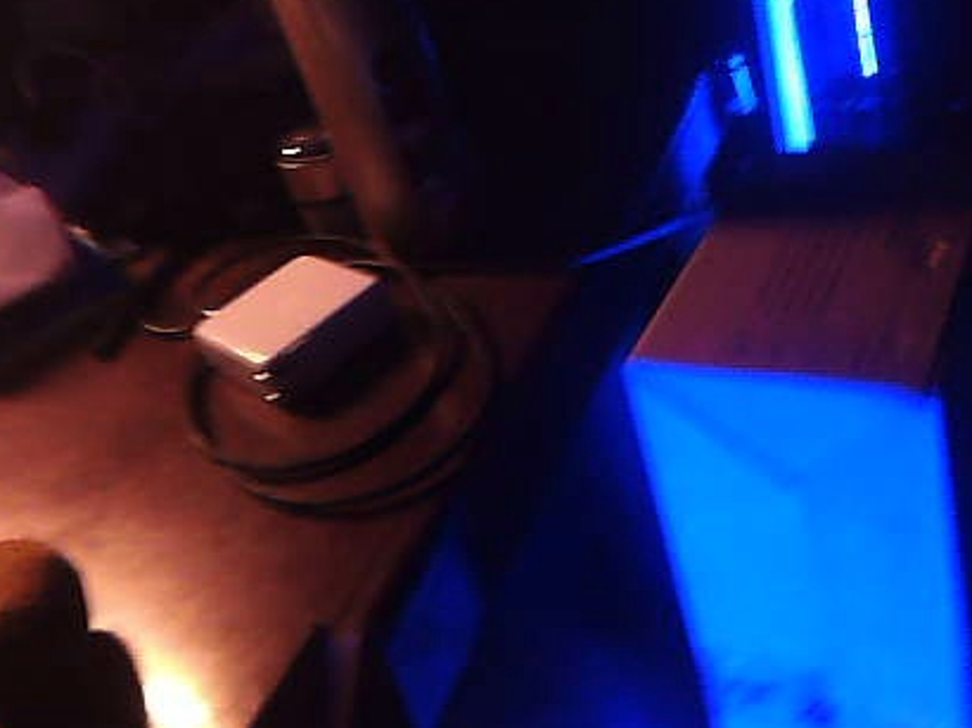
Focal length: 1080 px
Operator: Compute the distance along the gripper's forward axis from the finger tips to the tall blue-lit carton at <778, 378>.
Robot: 0.247 m
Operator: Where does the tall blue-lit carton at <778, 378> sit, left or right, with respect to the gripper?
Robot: right
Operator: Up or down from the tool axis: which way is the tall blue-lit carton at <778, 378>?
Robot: down
